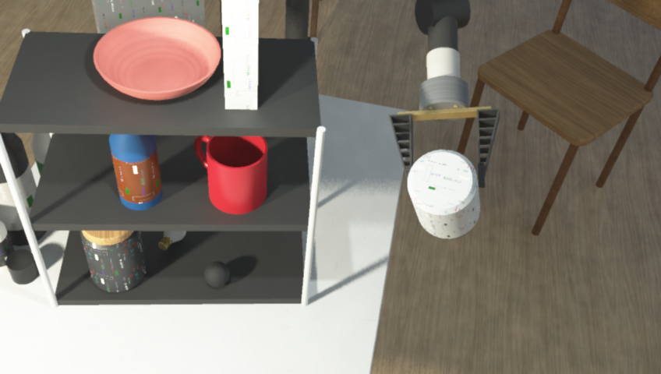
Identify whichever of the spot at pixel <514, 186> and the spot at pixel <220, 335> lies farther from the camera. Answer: The spot at pixel <514, 186>
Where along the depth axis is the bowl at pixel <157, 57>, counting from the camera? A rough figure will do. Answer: 38 inches
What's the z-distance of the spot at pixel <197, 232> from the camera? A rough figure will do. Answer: 49 inches
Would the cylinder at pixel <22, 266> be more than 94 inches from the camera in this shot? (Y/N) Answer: N
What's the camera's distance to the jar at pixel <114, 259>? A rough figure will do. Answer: 43 inches
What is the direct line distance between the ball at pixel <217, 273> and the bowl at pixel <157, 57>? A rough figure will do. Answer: 14 inches
